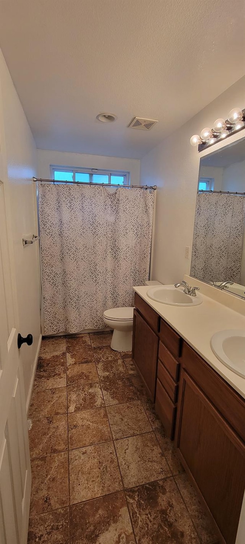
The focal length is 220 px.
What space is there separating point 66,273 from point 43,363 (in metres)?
0.98

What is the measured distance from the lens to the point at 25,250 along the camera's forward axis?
1.71 meters

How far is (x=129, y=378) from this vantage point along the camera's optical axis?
6.59 ft

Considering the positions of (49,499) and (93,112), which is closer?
(49,499)

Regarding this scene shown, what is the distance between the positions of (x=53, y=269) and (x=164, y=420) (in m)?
1.84

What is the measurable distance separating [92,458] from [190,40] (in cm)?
233

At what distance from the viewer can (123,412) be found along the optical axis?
5.42 ft

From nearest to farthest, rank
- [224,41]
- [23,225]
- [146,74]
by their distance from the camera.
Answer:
[224,41]
[146,74]
[23,225]

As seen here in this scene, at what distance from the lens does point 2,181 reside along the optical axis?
0.76 meters

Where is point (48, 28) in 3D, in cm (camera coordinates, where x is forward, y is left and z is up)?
(105, 35, 115)

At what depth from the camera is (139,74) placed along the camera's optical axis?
134 centimetres

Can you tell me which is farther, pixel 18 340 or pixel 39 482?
pixel 39 482

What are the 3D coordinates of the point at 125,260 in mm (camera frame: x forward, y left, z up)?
(2729, -35, 142)

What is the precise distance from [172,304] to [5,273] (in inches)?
44.1

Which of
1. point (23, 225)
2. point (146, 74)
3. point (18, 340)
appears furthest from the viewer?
point (23, 225)

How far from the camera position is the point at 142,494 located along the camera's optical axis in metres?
1.16

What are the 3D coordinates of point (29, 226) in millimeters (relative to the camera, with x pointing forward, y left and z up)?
(1916, 807, 391)

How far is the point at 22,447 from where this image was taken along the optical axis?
0.97 m

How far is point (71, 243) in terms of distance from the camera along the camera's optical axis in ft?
8.30

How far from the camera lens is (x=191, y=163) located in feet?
6.18

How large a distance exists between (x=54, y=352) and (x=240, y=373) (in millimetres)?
2036

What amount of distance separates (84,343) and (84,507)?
5.10ft
